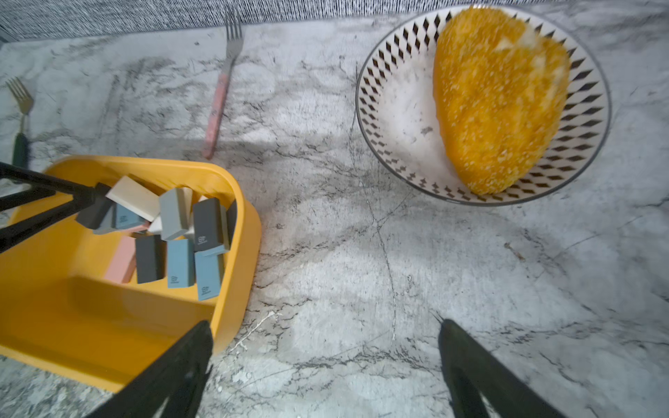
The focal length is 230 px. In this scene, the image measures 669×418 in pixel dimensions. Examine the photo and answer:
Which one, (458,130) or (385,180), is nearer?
(458,130)

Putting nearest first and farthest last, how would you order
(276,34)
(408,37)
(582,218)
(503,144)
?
(503,144) < (582,218) < (408,37) < (276,34)

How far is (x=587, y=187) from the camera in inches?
8.10

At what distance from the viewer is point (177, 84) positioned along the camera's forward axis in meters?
0.346

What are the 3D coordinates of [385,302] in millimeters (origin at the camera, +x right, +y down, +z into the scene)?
(52, 82, 207)

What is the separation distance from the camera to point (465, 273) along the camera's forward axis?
203mm

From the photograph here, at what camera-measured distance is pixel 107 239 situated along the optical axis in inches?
10.66

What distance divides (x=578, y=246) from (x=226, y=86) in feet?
1.355

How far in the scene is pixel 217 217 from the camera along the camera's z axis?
22.5 cm

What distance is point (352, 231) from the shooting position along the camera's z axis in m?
0.232

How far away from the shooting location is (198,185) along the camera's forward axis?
237 millimetres

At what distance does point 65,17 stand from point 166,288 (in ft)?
1.716

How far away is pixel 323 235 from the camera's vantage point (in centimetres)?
23.5

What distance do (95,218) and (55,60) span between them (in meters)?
0.406

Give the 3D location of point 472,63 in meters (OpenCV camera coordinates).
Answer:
(0.112, -0.100, 0.180)

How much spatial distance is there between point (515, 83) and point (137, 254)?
0.362 metres

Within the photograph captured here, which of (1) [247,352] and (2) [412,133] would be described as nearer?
(1) [247,352]

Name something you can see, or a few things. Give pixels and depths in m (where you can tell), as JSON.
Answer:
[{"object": "table", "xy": [361, 253], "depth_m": 0.223}, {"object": "bowl", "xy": [398, 108], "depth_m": 0.256}, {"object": "pink fork", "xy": [216, 116], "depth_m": 0.301}, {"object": "green fork", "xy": [20, 153]}]
